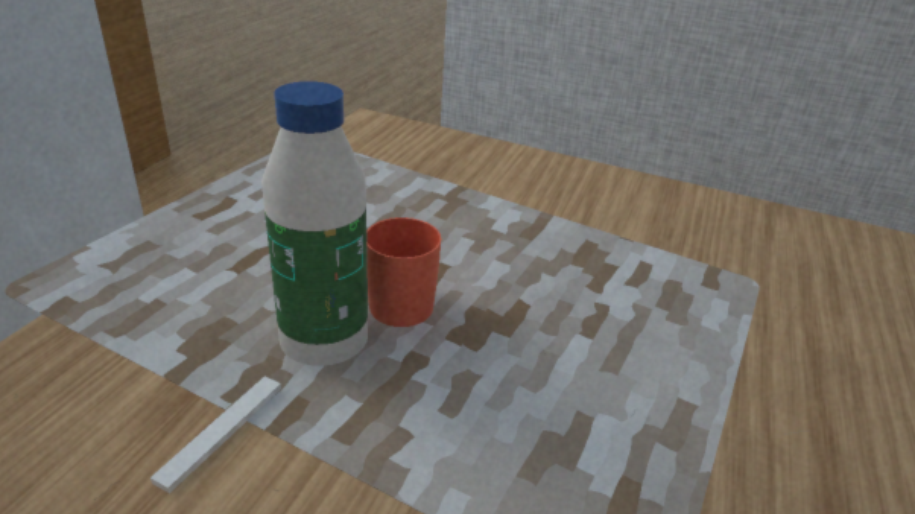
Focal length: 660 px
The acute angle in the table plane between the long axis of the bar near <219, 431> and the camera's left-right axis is 62 deg.
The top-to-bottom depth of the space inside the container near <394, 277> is 4.8 centimeters.
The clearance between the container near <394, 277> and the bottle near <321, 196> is 0.5 centimeters.
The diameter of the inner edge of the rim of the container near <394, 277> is 4.1 centimeters.
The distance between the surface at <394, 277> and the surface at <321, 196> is 7.8 centimeters.
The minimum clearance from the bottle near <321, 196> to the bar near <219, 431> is 2.0 centimeters.
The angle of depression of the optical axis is 34 deg.
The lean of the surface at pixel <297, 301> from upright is 0 deg.
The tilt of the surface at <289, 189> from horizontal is 68 deg.
